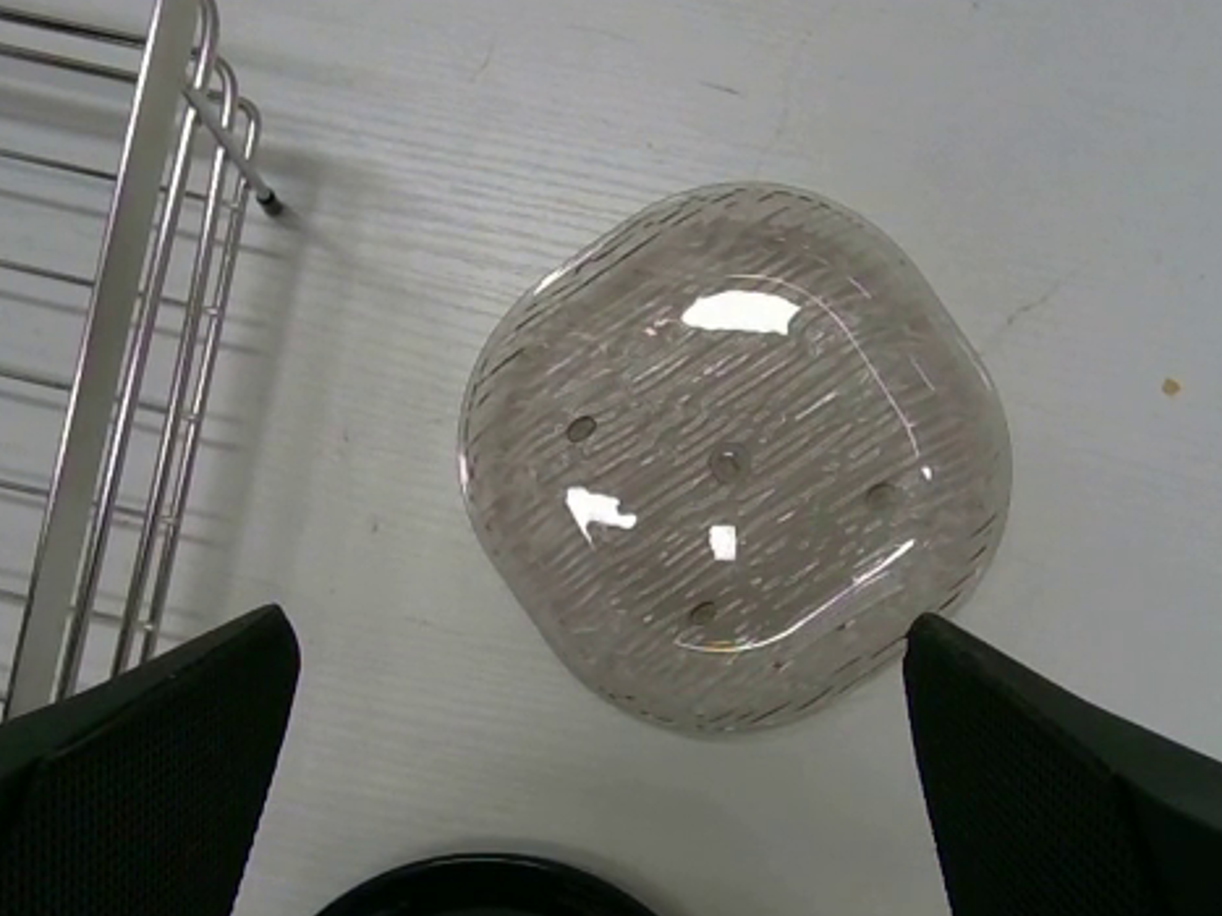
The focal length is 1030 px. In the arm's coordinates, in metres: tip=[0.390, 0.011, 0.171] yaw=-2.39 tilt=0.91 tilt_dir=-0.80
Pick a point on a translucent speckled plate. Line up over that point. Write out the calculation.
Translucent speckled plate: at (736, 427)
Spot straight below the gripper: (632, 587)
Offset right in the image ~ 0.031 m
Offset up in the image ~ 0.048 m
Image right, in the arm's axes = (cos(yaw), sin(yaw)) = (cos(-2.39), sin(-2.39)) = (-0.731, -0.683)
Image up, in the arm's axes = (-sin(yaw), cos(yaw)) = (0.683, -0.731)
Move = offset right * image right + offset up * image up = 0.031 * (-0.731, -0.683) + 0.048 * (0.683, -0.731) = (0.010, -0.056) m
Goal = tip + move = (0.390, 0.011) + (0.010, -0.056) = (0.400, -0.045) m
Length of the move = sqrt(0.010**2 + (-0.056)**2) = 0.057 m
Already lined up (within 0.02 m)? 0.057 >= 0.02, so no
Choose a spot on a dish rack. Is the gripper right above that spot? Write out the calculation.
Dish rack: at (32, 179)
Spot straight below the gripper: (632, 587)
Offset right in the image ~ -0.185 m
Offset up in the image ~ 0.122 m
Image right, in the arm's axes = (cos(yaw), sin(yaw)) = (cos(-2.39), sin(-2.39)) = (-0.731, -0.683)
Image up, in the arm's axes = (-sin(yaw), cos(yaw)) = (0.683, -0.731)
Move = offset right * image right + offset up * image up = -0.185 * (-0.731, -0.683) + 0.122 * (0.683, -0.731) = (0.219, 0.037) m
Goal = tip + move = (0.390, 0.011) + (0.219, 0.037) = (0.609, 0.048) m
Length of the move = sqrt(0.219**2 + 0.037**2) = 0.222 m
Lined up (within 0.02 m)? 0.222 >= 0.02, so no
